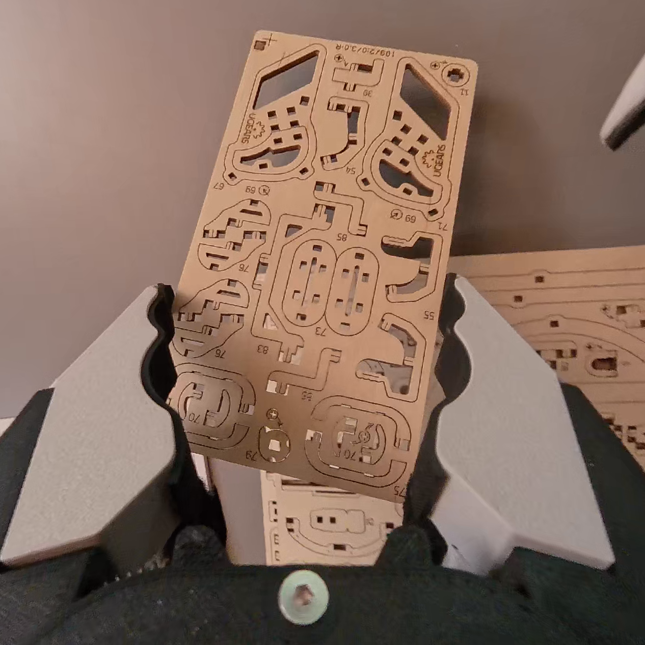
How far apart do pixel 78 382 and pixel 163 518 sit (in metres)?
0.036

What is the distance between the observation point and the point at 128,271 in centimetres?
20.3

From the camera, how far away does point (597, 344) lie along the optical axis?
6.77 inches

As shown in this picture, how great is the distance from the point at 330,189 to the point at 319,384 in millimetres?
71

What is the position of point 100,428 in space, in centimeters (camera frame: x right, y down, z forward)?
(-4.2, 2.0, 7.6)

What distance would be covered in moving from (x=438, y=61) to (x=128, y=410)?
16.6 cm

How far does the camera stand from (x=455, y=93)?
160mm

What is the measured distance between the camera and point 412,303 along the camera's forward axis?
0.142 meters

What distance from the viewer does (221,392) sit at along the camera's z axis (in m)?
0.134

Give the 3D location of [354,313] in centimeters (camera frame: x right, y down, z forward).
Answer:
(1.0, -0.3, 14.1)

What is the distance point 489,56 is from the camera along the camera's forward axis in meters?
0.176

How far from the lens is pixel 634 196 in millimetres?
174

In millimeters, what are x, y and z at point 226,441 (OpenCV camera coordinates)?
(-31, 38, 131)

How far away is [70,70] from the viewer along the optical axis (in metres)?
0.198

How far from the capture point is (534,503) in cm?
6.6
